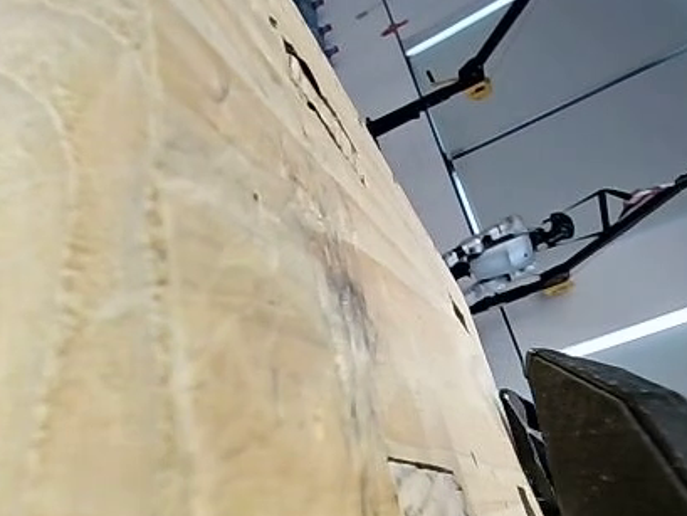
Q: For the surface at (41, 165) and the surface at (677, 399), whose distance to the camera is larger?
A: the surface at (677, 399)
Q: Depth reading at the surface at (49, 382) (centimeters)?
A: 3.1 centimetres
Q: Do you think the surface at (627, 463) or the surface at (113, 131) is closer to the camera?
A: the surface at (113, 131)
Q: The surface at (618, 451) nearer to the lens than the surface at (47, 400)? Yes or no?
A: no
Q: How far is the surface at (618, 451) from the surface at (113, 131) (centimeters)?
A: 7.0 centimetres
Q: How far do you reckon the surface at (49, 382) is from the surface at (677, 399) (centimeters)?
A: 7.4 centimetres
